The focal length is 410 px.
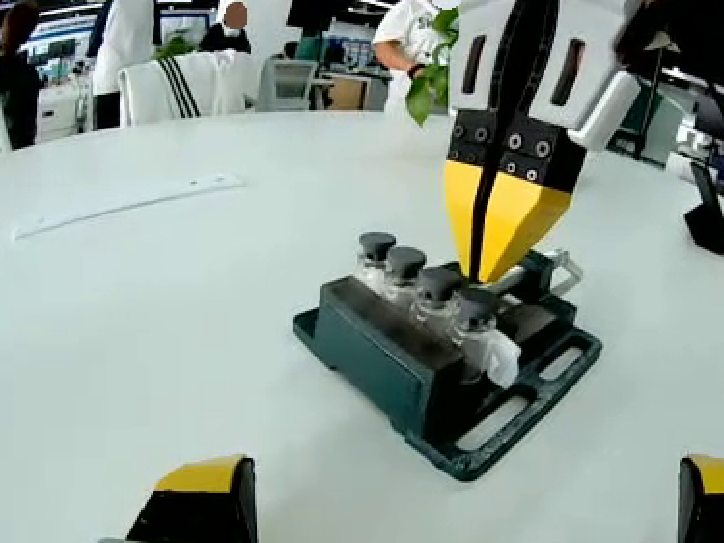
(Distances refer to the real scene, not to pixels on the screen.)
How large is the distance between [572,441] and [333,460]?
11.7 centimetres

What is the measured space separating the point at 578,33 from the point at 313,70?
123.75 inches

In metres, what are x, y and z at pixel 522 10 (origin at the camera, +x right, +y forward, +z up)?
(0.055, 0.128, 0.103)

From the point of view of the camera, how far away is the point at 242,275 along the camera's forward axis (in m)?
0.292

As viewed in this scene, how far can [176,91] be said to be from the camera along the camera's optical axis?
3.032ft

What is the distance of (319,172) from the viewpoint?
0.551 metres

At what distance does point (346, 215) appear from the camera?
1.361ft

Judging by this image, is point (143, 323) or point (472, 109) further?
point (143, 323)

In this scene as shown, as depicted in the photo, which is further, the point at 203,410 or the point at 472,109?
the point at 203,410

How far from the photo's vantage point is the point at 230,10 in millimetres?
3017

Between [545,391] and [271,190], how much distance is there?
0.375 meters

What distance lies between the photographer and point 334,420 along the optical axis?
0.183m

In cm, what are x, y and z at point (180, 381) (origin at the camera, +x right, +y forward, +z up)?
(-9.7, 19.4, -5.4)

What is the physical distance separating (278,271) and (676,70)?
6045 mm

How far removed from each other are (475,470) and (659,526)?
0.092 meters

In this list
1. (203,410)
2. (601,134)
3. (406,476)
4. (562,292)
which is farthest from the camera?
(562,292)

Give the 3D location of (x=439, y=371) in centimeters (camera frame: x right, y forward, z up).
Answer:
(2.9, 15.5, -3.9)

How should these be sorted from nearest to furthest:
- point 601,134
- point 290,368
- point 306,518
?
point 601,134
point 306,518
point 290,368

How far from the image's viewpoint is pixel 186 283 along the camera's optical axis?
0.277 meters

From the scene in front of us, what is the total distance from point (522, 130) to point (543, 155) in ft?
0.047

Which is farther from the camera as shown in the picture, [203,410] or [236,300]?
[236,300]

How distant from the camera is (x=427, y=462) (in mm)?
163

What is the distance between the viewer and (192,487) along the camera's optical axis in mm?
87
